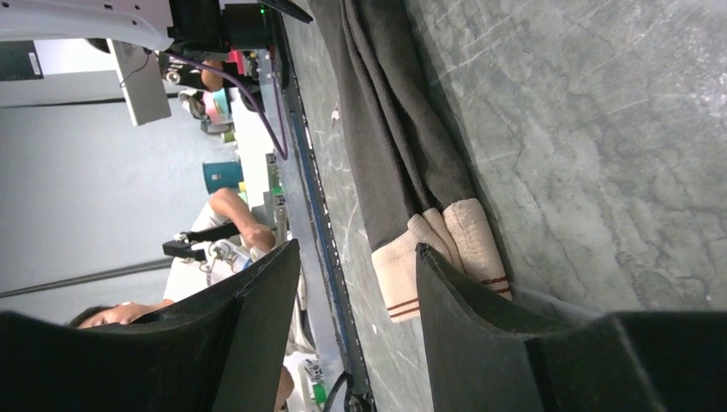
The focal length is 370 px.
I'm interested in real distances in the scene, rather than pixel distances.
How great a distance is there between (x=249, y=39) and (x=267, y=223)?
75.5 cm

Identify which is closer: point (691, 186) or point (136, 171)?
point (691, 186)

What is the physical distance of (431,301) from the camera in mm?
110

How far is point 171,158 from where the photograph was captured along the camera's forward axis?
9.938 ft

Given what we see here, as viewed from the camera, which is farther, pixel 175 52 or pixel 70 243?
pixel 70 243

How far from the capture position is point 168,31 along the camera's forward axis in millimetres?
458

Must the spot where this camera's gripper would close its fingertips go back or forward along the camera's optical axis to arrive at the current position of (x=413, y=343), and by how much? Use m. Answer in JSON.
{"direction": "forward", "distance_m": 0.071}

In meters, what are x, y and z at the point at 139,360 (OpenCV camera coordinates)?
(-0.031, 0.021, 0.049)

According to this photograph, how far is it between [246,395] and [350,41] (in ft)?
0.471

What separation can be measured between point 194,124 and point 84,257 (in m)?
1.321

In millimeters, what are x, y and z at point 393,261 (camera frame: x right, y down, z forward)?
(10, 25, 163)

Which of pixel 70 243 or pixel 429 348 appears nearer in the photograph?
pixel 429 348

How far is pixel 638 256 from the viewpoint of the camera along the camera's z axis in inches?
3.08

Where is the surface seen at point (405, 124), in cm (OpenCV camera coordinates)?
(1.4, -3.1, 14.6)

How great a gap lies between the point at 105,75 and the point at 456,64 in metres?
3.606

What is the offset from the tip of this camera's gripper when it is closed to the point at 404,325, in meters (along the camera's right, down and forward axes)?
(0.027, 0.057, 0.082)

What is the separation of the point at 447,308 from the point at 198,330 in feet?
0.178

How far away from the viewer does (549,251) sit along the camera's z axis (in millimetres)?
102

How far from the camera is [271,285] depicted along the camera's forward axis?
0.108 meters

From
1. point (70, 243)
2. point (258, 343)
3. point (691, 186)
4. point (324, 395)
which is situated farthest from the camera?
point (70, 243)

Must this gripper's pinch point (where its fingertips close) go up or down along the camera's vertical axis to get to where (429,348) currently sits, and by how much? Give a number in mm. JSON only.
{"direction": "down", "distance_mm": 26}

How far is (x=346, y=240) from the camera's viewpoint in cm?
34.5

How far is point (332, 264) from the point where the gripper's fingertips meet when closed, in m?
0.292

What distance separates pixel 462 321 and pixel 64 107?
3.756 m

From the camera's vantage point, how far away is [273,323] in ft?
0.360

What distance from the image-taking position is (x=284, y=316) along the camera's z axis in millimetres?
124

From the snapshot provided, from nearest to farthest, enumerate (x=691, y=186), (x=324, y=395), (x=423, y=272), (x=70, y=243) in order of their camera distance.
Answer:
(x=691, y=186) < (x=423, y=272) < (x=324, y=395) < (x=70, y=243)
